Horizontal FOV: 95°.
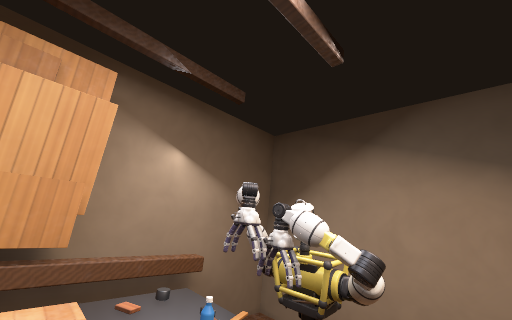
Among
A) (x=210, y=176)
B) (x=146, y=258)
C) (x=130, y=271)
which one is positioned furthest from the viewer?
(x=210, y=176)

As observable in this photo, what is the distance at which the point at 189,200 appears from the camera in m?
2.766

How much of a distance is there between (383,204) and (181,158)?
7.689 feet

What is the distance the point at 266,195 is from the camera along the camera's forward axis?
3.725m

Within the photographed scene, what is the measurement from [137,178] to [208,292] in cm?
160.8

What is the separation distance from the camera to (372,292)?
1.089 metres

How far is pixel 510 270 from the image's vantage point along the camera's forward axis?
6.026ft

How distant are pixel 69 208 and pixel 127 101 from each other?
1173 mm

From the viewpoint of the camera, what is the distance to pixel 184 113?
2834 millimetres

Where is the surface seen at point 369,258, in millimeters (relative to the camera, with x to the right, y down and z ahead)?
(477, 414, 983)

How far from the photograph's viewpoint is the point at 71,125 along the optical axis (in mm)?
1679

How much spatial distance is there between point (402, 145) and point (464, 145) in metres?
0.515

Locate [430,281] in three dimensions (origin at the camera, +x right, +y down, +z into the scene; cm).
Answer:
(160.6, 111.8, 215.3)

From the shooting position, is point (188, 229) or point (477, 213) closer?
point (477, 213)

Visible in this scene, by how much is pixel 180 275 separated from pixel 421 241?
2515mm

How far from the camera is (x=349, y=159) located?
2.978 meters

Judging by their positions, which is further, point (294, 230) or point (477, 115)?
point (477, 115)

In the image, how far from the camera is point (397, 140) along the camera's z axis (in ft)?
8.650

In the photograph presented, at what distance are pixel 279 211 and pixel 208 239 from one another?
193.0cm

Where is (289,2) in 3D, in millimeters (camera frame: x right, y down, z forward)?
(197, -925, 1373)

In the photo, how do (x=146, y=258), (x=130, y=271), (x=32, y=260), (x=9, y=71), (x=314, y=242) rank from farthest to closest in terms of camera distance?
(x=146, y=258) → (x=130, y=271) → (x=32, y=260) → (x=9, y=71) → (x=314, y=242)

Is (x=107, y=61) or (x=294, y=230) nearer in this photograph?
(x=294, y=230)

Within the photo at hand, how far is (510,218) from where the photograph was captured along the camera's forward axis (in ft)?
6.240
